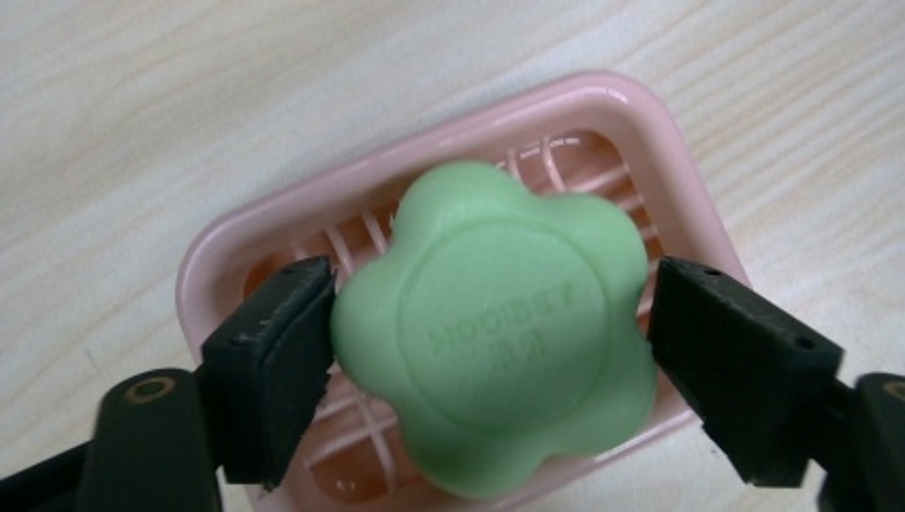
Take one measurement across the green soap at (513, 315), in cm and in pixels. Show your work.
Physical span ~ 5.2 cm
Edges: (396, 407), (632, 224)
Span in the image = sqrt((632 - 396)**2 + (407 - 224)**2) = 299 px
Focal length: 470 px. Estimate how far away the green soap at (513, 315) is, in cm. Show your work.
Distance from the camera = focal length * physical span / span in the image = 470 * 5.2 / 299 = 8.2 cm
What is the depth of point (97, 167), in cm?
13.3
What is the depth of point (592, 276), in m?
0.08
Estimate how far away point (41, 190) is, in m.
0.13
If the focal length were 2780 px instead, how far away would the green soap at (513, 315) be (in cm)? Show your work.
Distance from the camera = focal length * physical span / span in the image = 2780 * 5.2 / 299 = 48.3 cm
